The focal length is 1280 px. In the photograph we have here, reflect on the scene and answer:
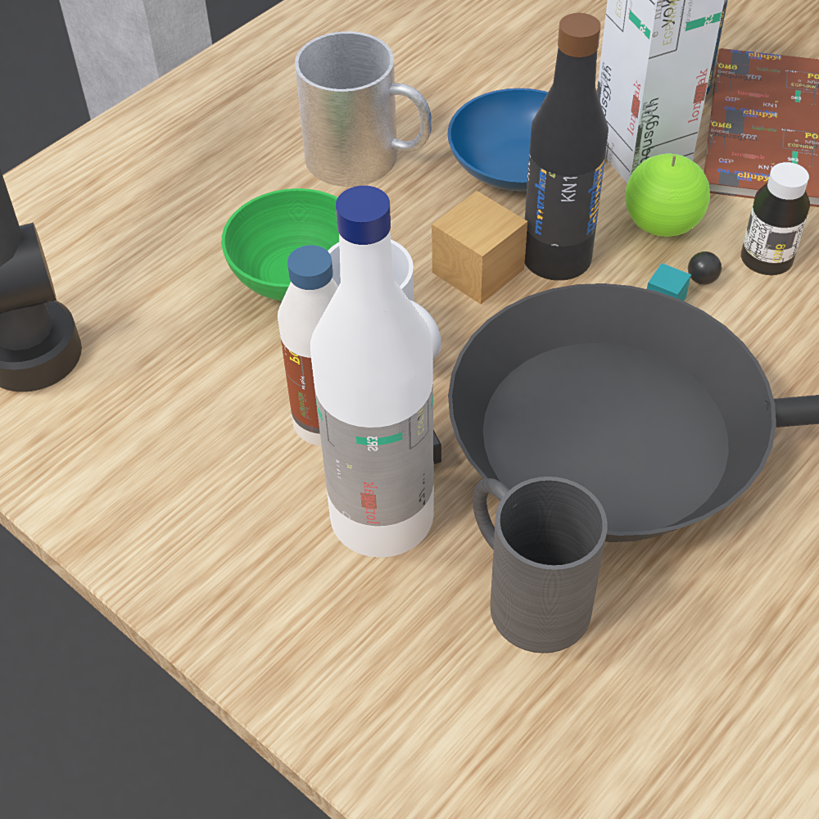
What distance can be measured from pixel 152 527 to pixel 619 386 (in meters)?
0.375

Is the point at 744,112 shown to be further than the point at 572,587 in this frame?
Yes

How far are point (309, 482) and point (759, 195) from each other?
0.438m

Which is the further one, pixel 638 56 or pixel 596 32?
pixel 638 56

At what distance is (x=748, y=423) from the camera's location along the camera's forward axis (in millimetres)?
953

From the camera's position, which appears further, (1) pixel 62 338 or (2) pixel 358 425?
(1) pixel 62 338

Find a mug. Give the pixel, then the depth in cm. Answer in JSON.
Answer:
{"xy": [352, 117], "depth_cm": 110.5}

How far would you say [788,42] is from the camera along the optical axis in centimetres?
129.1

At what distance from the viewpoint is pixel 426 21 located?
1.325 meters

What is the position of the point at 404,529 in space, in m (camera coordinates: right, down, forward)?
(-0.004, 0.084, 0.893)

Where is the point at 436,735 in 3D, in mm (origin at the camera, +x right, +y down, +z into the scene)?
(17, 211, 827)

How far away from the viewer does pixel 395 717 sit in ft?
2.743

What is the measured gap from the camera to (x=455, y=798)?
2.627ft

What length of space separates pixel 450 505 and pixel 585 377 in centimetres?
16.2

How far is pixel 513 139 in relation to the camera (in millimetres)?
1196

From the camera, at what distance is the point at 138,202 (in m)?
1.157

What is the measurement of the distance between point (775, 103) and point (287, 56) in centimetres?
48.2

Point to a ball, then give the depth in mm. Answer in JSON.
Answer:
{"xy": [704, 268], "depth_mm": 1058}

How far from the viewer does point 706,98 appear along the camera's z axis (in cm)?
123.6
